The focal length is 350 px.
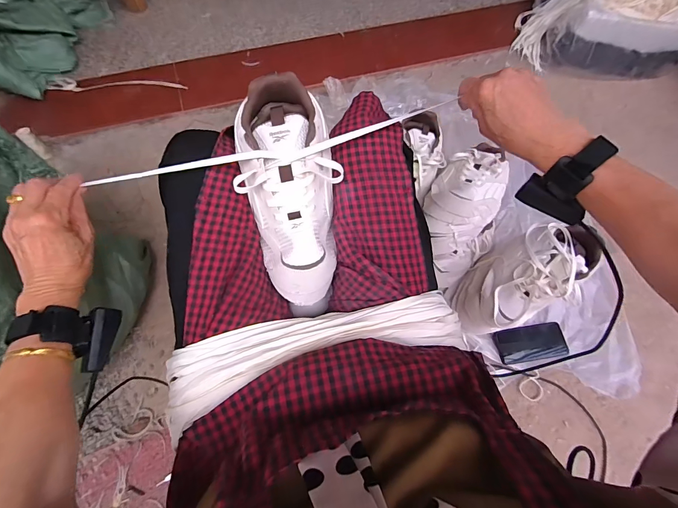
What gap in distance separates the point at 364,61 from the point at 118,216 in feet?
2.600

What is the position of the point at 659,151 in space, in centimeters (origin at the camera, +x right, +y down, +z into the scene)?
(93.3, -29.9, 101.5)

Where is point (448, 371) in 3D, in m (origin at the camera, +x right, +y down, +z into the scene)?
(0.101, 0.109, 0.322)

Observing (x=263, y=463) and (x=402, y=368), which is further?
(x=402, y=368)

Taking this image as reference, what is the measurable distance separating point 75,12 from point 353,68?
885 millimetres

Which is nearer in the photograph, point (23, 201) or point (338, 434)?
point (338, 434)

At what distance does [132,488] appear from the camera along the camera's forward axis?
2.215 feet

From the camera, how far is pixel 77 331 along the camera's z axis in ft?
1.176

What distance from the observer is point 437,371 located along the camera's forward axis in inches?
12.57

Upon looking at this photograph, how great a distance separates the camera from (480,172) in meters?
0.756

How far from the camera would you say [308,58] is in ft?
3.358

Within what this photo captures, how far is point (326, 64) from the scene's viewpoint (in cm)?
101.4

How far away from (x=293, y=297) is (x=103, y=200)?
0.729m

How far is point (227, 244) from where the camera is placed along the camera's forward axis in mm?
401

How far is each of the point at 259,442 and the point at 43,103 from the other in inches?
44.84

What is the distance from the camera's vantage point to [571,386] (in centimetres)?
76.8

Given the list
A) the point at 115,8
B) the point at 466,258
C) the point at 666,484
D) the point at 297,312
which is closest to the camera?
the point at 666,484

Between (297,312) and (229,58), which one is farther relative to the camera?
(229,58)

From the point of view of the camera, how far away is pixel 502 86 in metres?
0.362

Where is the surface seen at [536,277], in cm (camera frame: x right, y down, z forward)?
(36.8, 4.5, 64.9)

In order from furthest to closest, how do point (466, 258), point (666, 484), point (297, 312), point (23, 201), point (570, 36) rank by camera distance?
point (570, 36) → point (466, 258) → point (297, 312) → point (23, 201) → point (666, 484)

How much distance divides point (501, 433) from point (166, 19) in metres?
1.398

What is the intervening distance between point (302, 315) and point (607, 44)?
1122 millimetres
